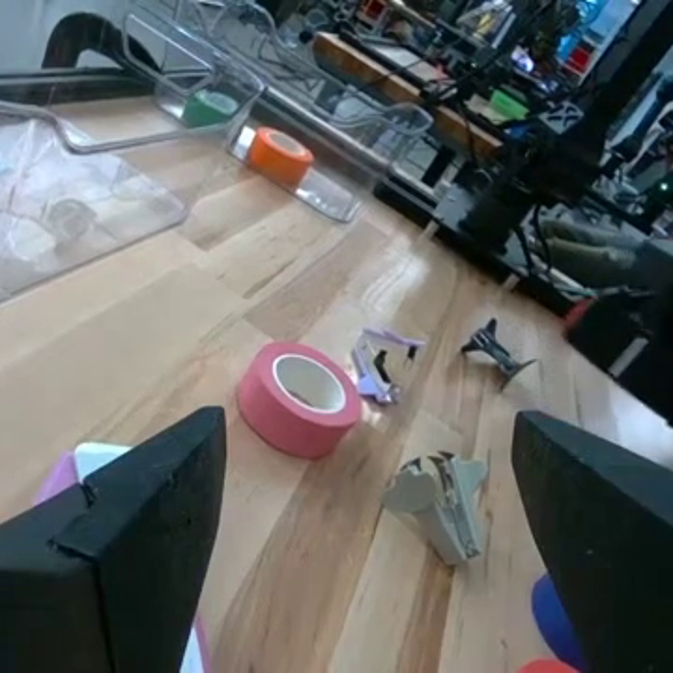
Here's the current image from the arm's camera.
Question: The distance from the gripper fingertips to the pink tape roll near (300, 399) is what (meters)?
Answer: 0.215m

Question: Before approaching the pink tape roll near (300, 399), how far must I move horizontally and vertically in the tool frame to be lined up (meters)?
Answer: 0.021m left, 0.083m down

